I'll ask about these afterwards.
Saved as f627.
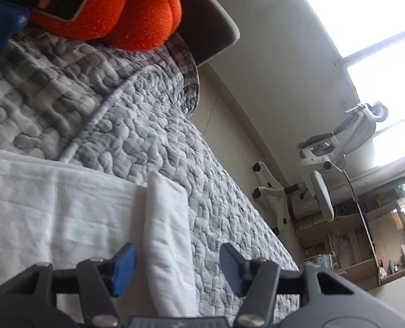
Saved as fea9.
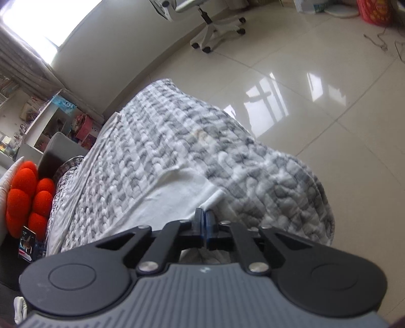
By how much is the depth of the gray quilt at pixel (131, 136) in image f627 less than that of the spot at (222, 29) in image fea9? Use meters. 1.01m.
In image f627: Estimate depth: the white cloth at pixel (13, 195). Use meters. 0.12m.
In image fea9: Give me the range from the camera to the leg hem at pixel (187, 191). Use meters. 0.19m.
